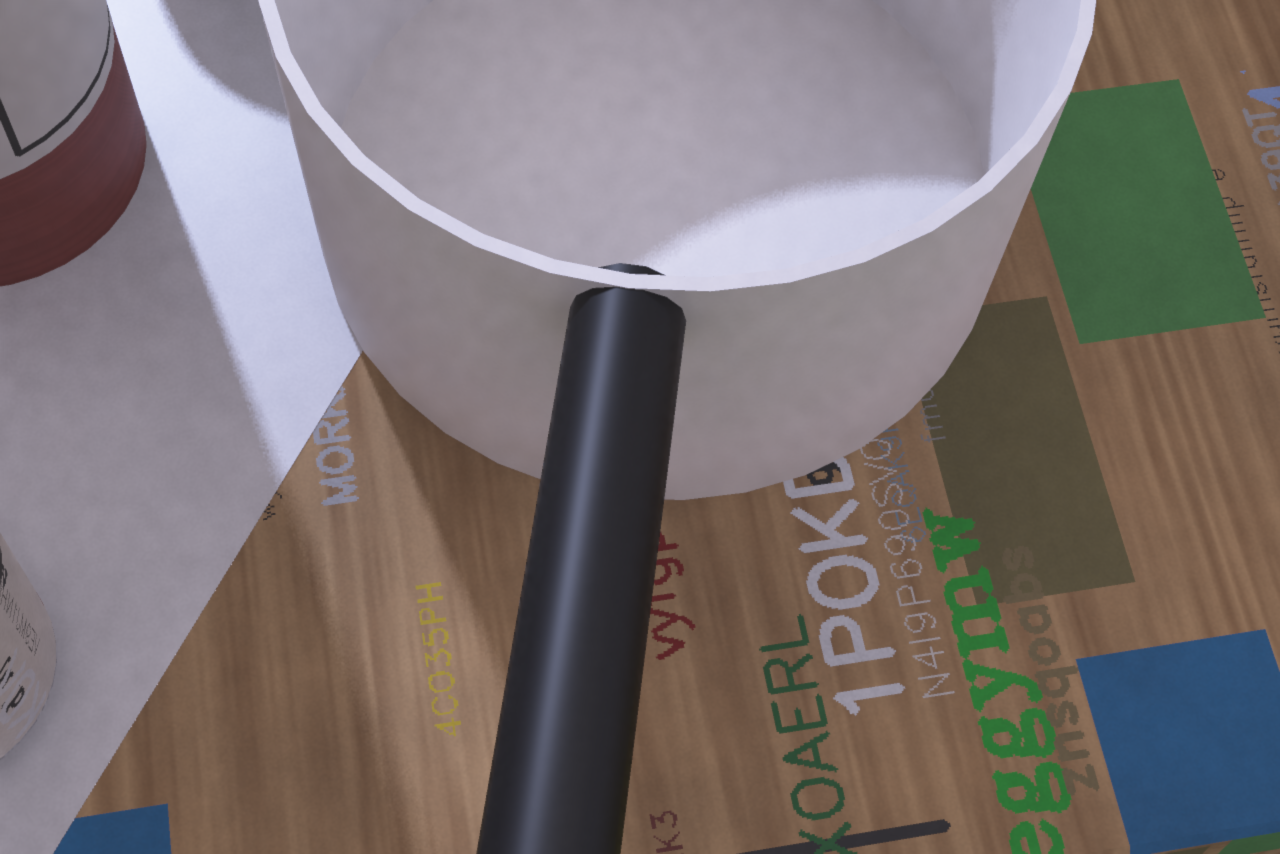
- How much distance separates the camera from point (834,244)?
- Point (834,244) sits about 482 mm away.
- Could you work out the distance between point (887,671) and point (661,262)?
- Looks like 112 mm.
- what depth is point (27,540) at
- I'd say 444 mm.
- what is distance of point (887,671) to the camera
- Close to 437 mm.
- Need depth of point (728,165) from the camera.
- It's roughly 491 mm from the lens.
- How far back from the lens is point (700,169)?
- Roughly 490 mm from the viewpoint.
